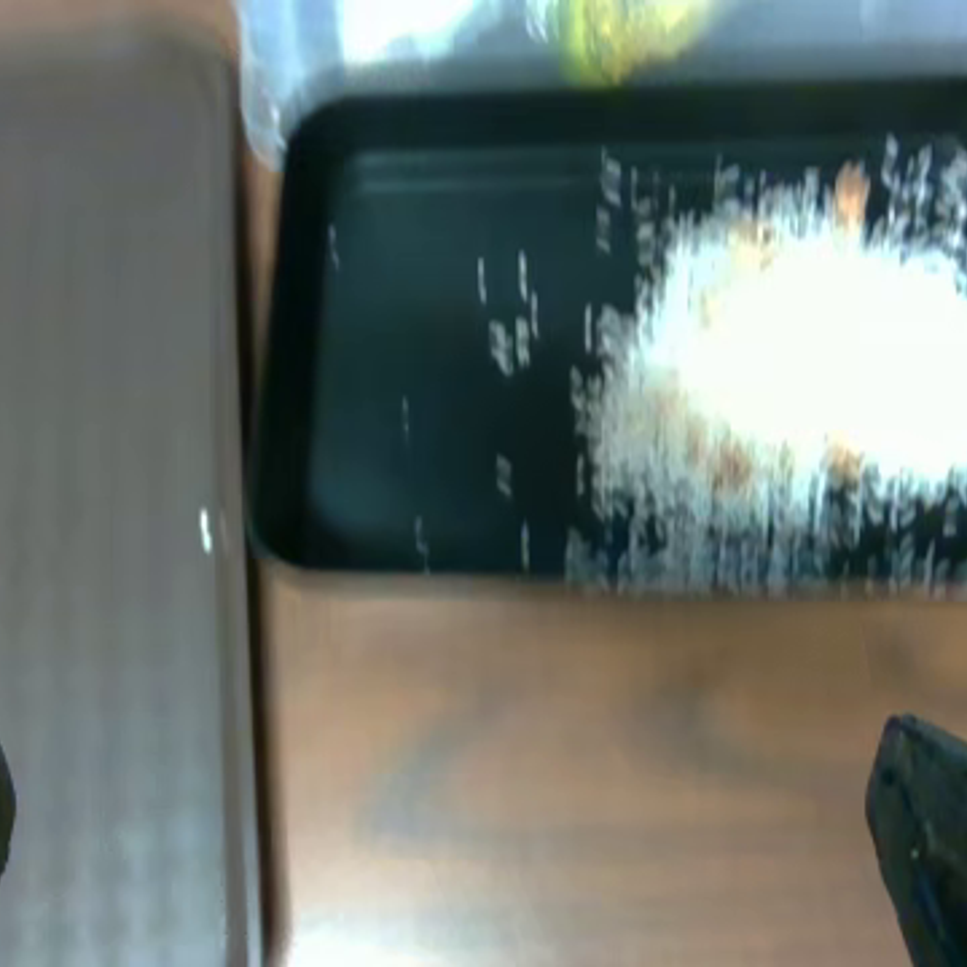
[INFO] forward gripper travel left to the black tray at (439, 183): 30 centimetres
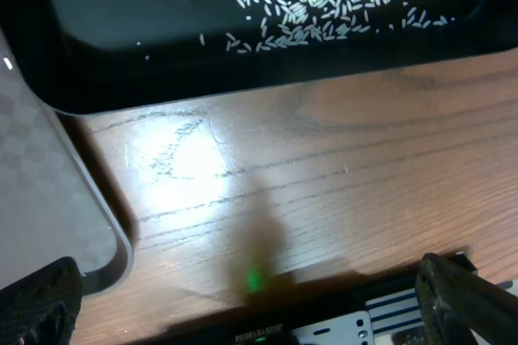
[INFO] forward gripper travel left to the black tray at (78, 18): 13 centimetres
